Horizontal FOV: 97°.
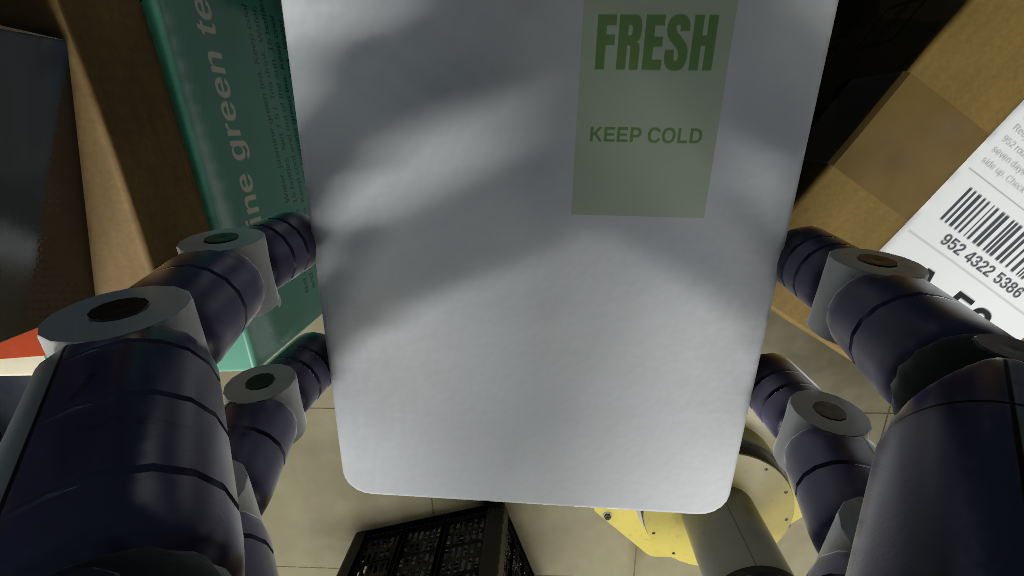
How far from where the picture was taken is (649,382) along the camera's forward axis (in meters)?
0.197

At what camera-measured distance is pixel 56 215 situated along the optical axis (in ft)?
0.590

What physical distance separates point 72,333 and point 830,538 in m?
0.194

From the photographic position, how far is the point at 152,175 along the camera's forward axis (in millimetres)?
202

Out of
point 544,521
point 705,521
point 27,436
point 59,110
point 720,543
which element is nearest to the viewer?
point 27,436

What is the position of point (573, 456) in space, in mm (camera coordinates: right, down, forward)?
(29, 78, 212)

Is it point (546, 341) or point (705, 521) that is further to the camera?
point (705, 521)

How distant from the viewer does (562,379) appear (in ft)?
0.653

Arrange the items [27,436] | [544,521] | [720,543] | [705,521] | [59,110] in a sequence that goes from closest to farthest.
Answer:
1. [27,436]
2. [59,110]
3. [720,543]
4. [705,521]
5. [544,521]

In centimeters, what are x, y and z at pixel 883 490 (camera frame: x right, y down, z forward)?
(5.8, 3.2, 7.1)

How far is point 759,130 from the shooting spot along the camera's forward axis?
16.1 centimetres

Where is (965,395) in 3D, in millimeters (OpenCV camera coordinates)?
(80, 19, 81)

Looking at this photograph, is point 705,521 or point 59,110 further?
point 705,521

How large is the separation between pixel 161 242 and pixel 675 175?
22.3cm

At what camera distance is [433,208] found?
17.8 cm

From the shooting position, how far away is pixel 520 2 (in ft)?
0.501

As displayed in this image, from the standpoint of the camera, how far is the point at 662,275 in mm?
181

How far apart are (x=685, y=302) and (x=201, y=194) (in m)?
0.238

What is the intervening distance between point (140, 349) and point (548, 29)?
14.7 centimetres

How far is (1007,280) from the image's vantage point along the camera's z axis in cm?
23.4

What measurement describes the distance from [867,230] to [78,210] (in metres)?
0.362

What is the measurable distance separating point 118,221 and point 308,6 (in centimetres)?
12.4

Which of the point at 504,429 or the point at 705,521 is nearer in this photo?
the point at 504,429
